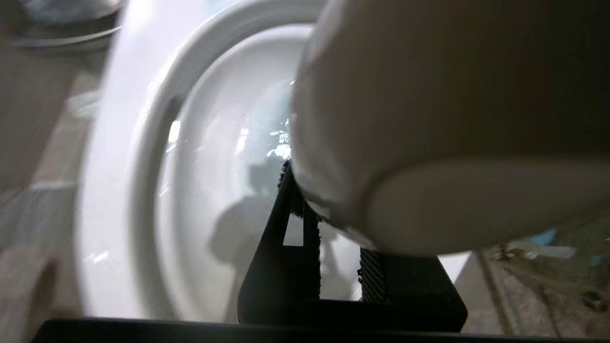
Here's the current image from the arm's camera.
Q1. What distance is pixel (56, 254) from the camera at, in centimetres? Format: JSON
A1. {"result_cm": 65.9}

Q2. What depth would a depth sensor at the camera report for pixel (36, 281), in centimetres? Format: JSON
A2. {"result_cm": 65.9}

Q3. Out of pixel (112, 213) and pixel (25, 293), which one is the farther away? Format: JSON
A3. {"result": "pixel (25, 293)"}

